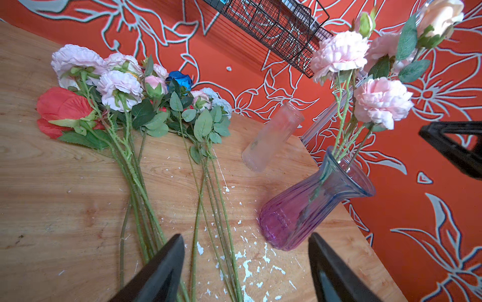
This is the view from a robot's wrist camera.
How far to the left or right of where the gripper is pointing is the purple vase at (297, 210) (millimetres)? -> 105 millimeters right
I need to point straight at the red rose at (59, 104). How much left/right, how much up/down (millimetres)? -> 294 millimeters left, 21 millimeters up
Along the approach vector, what's the offset from the TCP to the red rose at (59, 104) (millimetres)? -> 211 millimeters
depth of the purple vase
[millimetres] -> 329 millimeters
